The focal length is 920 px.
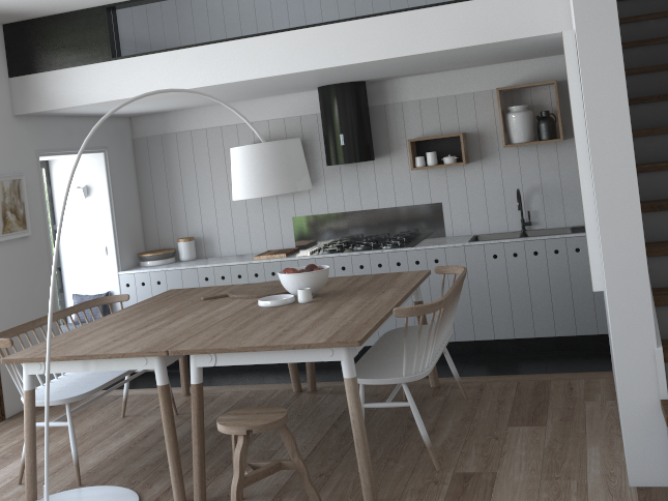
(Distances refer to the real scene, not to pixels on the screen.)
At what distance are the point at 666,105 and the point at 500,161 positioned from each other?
232 centimetres

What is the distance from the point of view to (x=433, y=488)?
4365mm

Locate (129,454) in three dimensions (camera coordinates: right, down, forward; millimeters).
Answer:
(-1169, 1169, 5319)

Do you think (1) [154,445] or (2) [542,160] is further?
(2) [542,160]

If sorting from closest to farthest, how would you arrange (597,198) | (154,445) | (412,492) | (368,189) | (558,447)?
(597,198), (412,492), (558,447), (154,445), (368,189)

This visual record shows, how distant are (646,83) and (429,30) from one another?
1.37 meters

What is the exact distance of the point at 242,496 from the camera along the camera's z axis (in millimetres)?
4441

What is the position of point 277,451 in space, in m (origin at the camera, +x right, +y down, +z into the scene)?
(-0.31, 1.09, 5.11)

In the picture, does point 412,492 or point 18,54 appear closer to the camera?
point 412,492

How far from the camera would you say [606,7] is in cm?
391

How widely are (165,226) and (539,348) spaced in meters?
3.55

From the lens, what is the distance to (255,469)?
4263 millimetres

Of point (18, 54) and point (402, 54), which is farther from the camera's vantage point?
point (18, 54)

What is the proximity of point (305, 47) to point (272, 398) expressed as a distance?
2363mm

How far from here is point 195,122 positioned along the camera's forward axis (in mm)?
8366

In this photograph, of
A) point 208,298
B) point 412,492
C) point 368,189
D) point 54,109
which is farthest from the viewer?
point 368,189

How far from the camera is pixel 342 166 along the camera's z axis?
8059mm

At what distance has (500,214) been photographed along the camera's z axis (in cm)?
777

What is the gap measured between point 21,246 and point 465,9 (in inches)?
143

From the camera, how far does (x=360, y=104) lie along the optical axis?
762 cm

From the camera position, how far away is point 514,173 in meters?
7.70

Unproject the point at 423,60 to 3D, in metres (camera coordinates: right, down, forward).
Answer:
(0.63, -1.34, 6.41)

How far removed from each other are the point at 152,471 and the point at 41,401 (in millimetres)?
704
